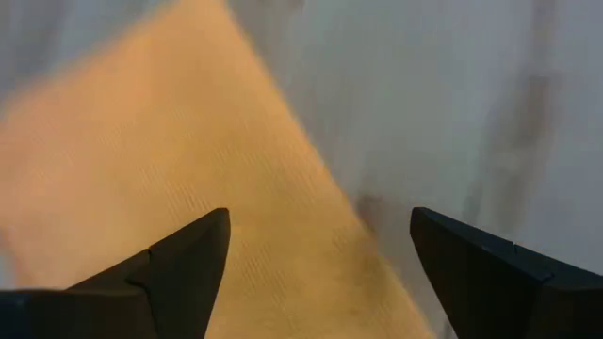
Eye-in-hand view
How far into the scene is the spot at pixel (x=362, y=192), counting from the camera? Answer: 0.131 metres.
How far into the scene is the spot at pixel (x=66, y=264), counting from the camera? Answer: 0.148 metres.
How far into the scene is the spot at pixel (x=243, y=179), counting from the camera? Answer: 0.140 metres.
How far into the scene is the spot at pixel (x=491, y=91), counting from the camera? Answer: 0.127 metres.
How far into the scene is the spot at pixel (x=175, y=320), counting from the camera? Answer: 0.067 metres.
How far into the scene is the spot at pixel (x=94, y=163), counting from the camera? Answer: 0.152 metres.
